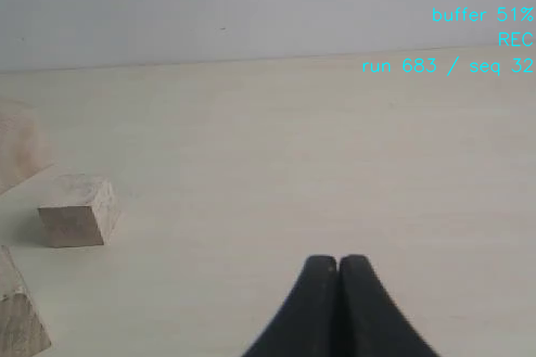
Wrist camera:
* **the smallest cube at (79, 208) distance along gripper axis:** 24.6 centimeters
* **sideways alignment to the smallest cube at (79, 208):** Left: 18.0 centimeters
